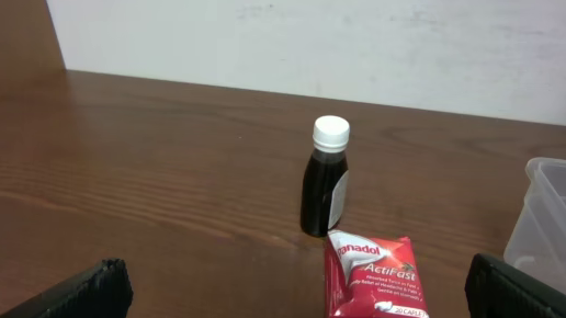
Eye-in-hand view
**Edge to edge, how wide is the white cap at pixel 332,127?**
The white cap at pixel 332,127 is approximately 0.028 m in width.

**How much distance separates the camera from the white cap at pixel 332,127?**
From where the picture was taken, the white cap at pixel 332,127 is about 0.295 m away.

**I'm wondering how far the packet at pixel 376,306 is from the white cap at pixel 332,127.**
The vector from the white cap at pixel 332,127 to the packet at pixel 376,306 has a length of 0.138 m.

